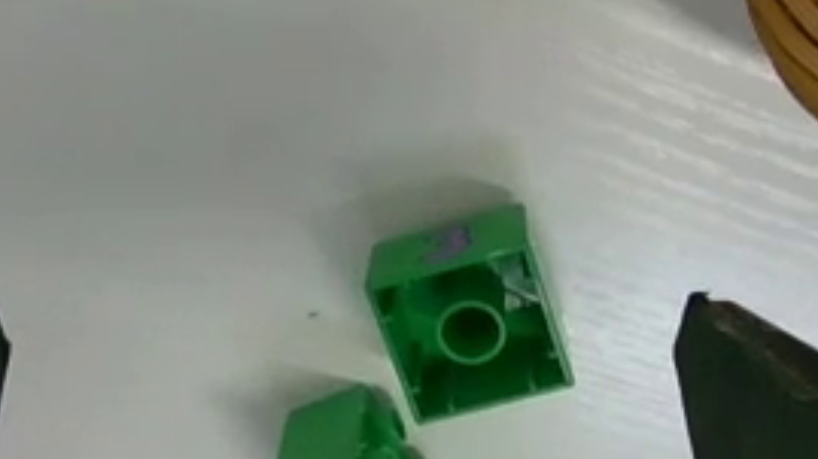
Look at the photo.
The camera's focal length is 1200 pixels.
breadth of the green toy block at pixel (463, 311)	3.2 cm.
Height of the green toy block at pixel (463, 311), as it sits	2.2 cm.
